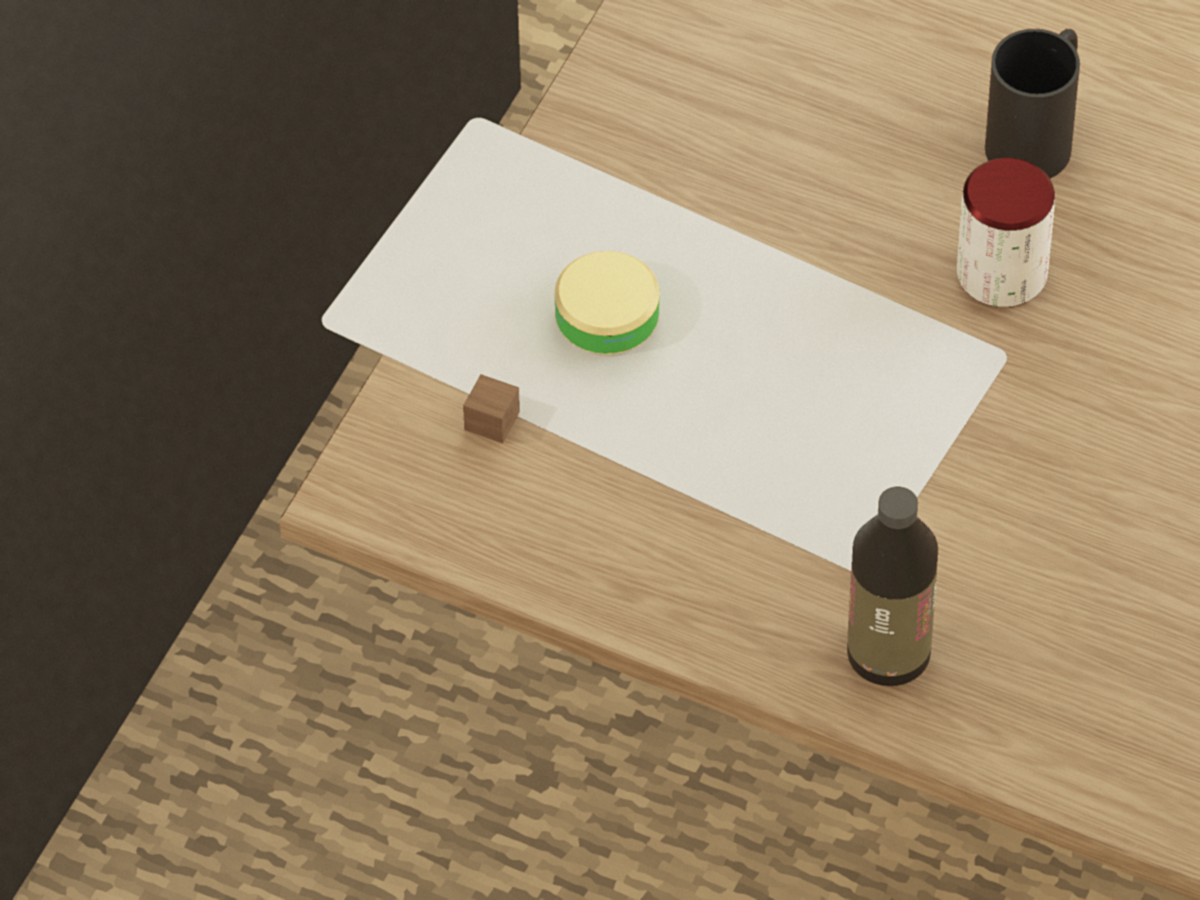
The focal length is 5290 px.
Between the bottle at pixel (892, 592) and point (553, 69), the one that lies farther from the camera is point (553, 69).
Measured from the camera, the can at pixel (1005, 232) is 422 centimetres away.
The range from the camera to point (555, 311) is 428 centimetres.
